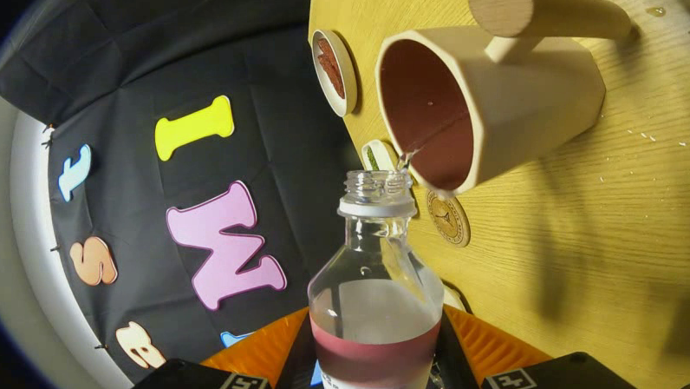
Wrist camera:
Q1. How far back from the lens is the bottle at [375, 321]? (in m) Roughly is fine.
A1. approximately 0.10 m

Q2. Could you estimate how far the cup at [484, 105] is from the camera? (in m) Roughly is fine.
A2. approximately 0.09 m

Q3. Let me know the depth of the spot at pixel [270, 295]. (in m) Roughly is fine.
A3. approximately 0.72 m

